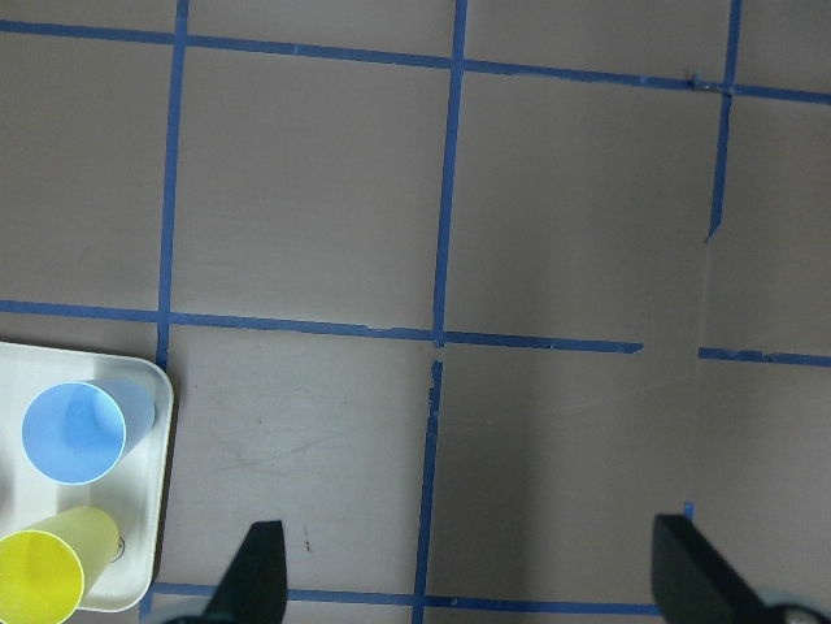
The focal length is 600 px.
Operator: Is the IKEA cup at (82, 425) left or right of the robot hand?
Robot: Left.
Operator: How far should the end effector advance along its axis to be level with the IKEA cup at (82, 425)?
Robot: 30.3 centimetres.
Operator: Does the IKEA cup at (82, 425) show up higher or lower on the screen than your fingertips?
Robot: Higher.
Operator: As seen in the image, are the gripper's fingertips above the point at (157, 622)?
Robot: Yes.
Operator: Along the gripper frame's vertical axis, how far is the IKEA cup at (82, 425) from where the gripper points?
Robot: 6.2 centimetres down.
